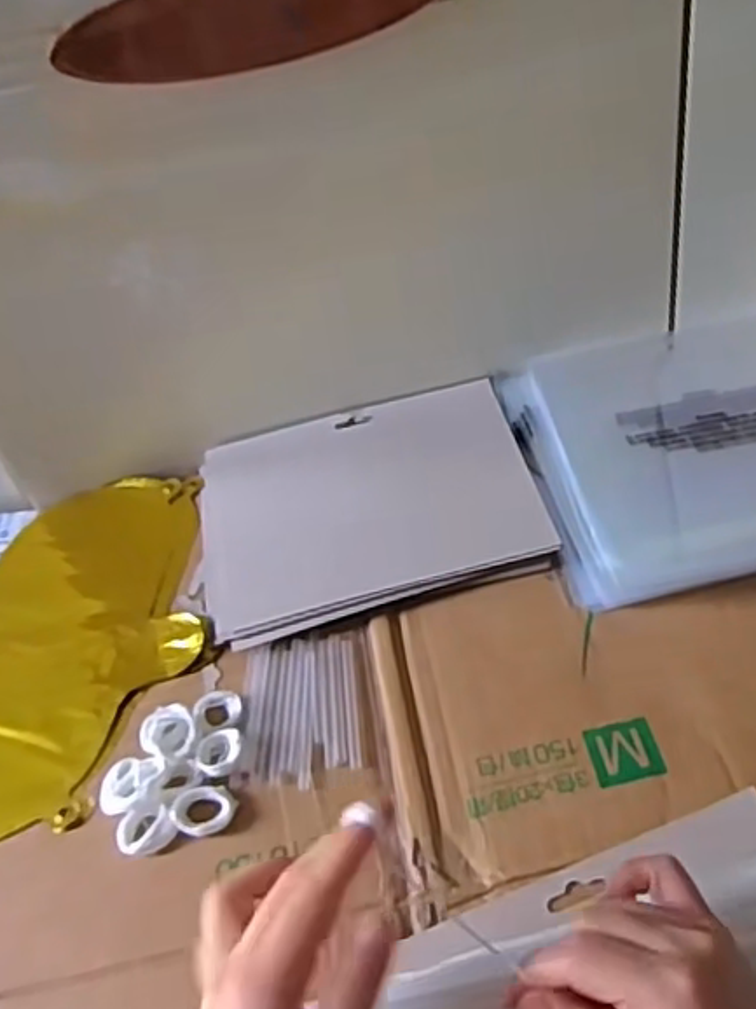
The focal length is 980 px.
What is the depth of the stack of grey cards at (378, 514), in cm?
60.9
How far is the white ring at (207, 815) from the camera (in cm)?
47.8
